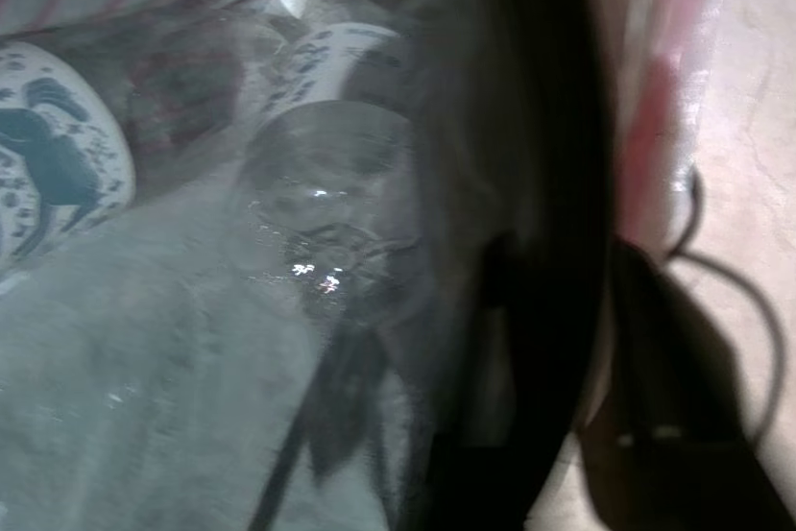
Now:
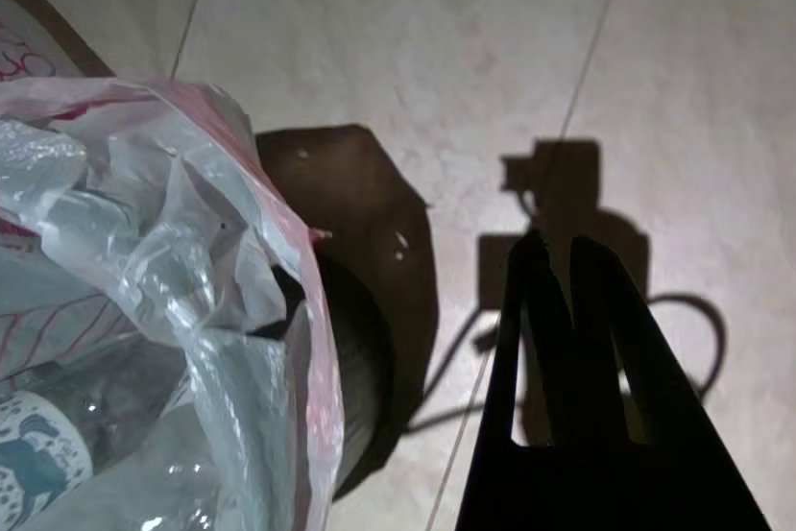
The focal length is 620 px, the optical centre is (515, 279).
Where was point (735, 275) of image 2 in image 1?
out of view
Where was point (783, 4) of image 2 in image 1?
out of view
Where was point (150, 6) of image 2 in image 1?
out of view
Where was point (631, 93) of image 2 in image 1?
out of view
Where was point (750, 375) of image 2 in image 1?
out of view
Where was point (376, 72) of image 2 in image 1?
out of view
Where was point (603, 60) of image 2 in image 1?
out of view
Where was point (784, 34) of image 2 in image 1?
out of view
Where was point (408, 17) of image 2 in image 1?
out of view
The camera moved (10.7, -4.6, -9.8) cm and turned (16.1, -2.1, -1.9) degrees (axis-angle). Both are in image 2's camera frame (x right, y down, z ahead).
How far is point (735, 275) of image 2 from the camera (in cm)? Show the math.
Same point in image 1: out of view, so can't triangulate
Depth ~ 46.2 cm
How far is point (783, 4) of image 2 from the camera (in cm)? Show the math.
Same point in image 1: out of view, so can't triangulate
Depth ~ 46.2 cm
